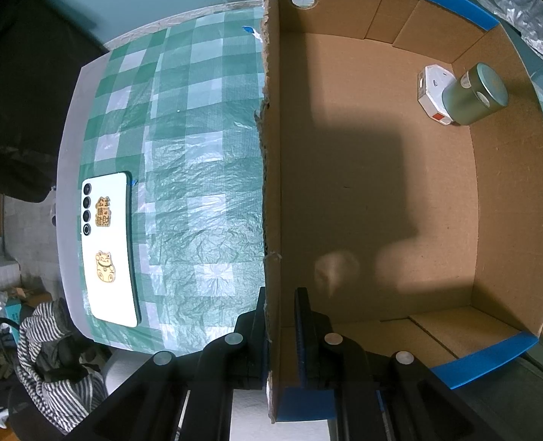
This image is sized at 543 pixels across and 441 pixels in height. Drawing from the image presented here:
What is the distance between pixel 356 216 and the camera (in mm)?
185

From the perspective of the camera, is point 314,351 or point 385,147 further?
point 385,147

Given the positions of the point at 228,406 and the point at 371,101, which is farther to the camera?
the point at 371,101

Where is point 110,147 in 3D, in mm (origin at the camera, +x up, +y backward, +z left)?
(81, -199, 174)

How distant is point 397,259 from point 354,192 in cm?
7.2

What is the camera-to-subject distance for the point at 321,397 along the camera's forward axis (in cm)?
9.4

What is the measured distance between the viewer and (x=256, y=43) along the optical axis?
0.625ft

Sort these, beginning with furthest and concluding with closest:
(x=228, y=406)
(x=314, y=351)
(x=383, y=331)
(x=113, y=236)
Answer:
1. (x=113, y=236)
2. (x=383, y=331)
3. (x=314, y=351)
4. (x=228, y=406)

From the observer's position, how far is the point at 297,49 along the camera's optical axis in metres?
0.186

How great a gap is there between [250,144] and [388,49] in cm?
19.1

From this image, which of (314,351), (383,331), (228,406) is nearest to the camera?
(228,406)

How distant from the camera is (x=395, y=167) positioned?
0.598 ft

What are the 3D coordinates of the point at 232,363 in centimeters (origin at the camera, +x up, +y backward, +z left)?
(-4.9, -6.8, 1.4)

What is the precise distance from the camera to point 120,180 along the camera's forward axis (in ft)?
0.634

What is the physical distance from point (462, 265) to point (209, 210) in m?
0.256

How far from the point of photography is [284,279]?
18.7cm

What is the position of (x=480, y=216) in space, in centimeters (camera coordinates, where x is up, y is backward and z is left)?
(0.9, -17.3, -22.1)

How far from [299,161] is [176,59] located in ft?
0.599

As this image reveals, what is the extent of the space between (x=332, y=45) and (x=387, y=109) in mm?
89

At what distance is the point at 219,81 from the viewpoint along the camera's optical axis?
0.193m

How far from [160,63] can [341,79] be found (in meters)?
0.197

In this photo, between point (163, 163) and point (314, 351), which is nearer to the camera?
point (314, 351)

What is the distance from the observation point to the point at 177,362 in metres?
0.067
